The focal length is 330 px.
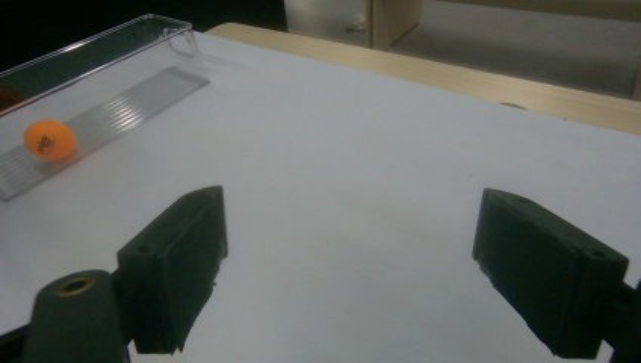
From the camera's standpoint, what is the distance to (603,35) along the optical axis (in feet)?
5.911

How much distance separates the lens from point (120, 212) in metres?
0.284

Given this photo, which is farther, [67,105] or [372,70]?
[372,70]

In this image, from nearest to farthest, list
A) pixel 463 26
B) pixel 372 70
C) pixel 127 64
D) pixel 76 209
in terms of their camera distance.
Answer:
1. pixel 76 209
2. pixel 127 64
3. pixel 372 70
4. pixel 463 26

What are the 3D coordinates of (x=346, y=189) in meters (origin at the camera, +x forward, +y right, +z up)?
(0.275, 0.023, -0.007)

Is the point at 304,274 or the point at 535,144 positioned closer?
the point at 304,274

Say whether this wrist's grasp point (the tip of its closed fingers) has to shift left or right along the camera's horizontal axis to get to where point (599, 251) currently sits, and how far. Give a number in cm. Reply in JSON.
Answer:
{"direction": "right", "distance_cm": 4.2}

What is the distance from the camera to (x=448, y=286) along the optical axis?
21.0 cm

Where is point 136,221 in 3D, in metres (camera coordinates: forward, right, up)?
(0.276, -0.154, -0.034)

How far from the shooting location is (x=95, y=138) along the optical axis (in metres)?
0.347

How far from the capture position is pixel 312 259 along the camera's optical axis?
0.234 meters

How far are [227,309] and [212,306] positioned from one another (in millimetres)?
11

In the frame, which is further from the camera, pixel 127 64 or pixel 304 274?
pixel 127 64

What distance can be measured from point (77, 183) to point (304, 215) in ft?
0.755

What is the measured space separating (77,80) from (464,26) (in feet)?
7.350

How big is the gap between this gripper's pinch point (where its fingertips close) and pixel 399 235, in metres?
0.141

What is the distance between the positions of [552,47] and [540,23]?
1.042 ft

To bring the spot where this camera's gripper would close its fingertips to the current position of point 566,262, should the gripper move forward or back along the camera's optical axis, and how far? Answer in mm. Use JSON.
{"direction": "back", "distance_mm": 50}

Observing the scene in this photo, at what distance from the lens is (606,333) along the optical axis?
61mm

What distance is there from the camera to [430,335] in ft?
0.624

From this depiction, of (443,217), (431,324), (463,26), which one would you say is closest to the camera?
(431,324)

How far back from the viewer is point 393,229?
0.244 m

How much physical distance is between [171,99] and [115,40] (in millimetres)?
107

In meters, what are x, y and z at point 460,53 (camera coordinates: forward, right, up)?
(1.809, 0.776, 0.705)

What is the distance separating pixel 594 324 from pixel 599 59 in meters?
2.177

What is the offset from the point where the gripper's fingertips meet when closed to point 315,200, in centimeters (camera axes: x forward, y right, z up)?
(15.9, -1.3, -0.9)

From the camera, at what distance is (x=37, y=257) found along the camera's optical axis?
0.847 ft
